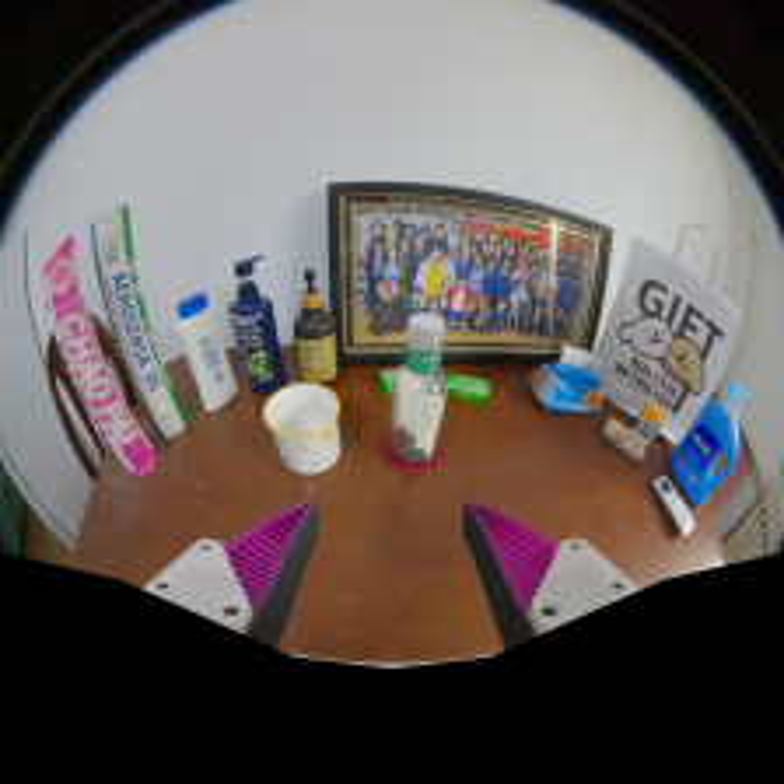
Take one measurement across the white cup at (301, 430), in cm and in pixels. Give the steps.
True size ~ 12.1 cm
Edges: (301, 383), (301, 474)
Size in the image = 474 - 383 = 91 px
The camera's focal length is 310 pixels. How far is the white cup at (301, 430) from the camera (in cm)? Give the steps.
Distance = focal length * true size / size in the image = 310 * 12.1 / 91 = 41.2 cm
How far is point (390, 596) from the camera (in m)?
0.272
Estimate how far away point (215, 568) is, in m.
0.074
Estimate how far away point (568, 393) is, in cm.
48.8
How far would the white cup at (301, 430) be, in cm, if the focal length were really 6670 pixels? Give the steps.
Distance = focal length * true size / size in the image = 6670 * 12.1 / 91 = 886.9 cm
